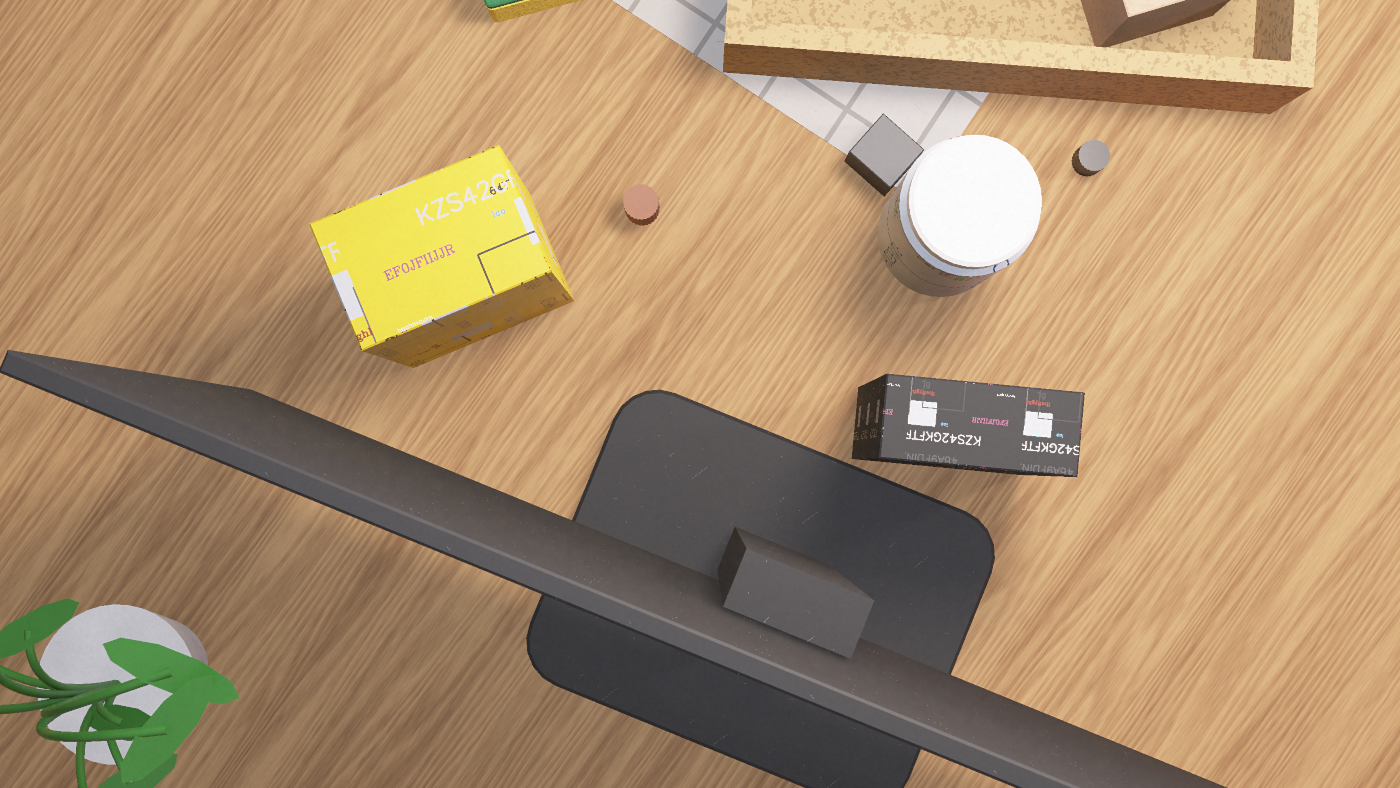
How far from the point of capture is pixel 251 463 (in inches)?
25.14

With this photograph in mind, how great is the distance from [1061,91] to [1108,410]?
17.4 cm

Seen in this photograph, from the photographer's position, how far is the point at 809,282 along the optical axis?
1.065m

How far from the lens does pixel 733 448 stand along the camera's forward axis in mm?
1052

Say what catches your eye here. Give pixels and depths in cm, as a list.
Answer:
- block (883, 155): 103.2 cm
- box (442, 261): 90.0 cm

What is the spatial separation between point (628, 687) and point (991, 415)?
272mm

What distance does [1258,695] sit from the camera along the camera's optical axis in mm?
1057

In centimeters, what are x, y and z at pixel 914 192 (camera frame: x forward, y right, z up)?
(92.2, 10.1, 9.5)

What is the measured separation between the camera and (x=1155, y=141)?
1068 millimetres

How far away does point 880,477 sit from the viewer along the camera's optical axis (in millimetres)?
1053

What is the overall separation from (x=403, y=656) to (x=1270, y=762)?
47.2 cm

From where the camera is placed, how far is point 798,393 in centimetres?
106.3

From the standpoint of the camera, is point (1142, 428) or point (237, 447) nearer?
point (237, 447)

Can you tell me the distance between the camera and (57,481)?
1.062m

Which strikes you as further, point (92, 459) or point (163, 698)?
point (92, 459)

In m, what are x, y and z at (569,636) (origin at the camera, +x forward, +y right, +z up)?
(1.049, -0.070, -0.130)

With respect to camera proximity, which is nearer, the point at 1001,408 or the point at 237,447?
the point at 237,447

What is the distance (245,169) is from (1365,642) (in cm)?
66.1
